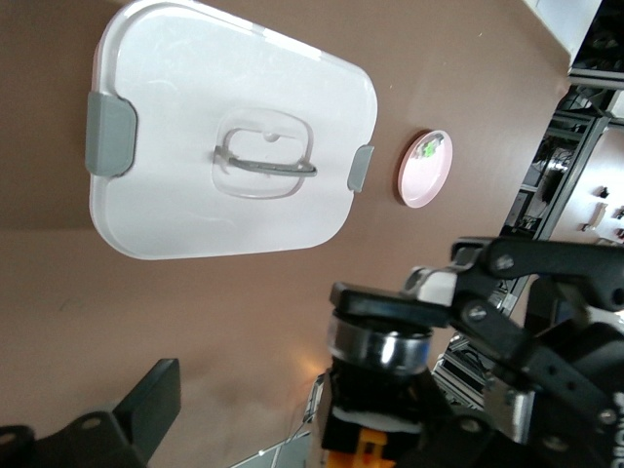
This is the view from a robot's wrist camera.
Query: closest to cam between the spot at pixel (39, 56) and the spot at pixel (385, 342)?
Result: The spot at pixel (385, 342)
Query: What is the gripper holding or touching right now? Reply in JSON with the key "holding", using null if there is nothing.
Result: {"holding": null}
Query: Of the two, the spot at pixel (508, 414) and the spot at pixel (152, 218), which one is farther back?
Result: The spot at pixel (152, 218)
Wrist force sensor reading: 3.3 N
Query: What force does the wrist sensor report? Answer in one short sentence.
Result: The wrist sensor reports a force of 3.3 N.
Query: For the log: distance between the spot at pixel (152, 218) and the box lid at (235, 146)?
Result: Approx. 10.8 cm
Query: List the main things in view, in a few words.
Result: lidded white container, small pink plate, black robot parts, brown table
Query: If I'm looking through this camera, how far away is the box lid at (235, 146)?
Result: Approx. 38.4 cm
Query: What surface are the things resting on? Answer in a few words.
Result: a plain brown tabletop
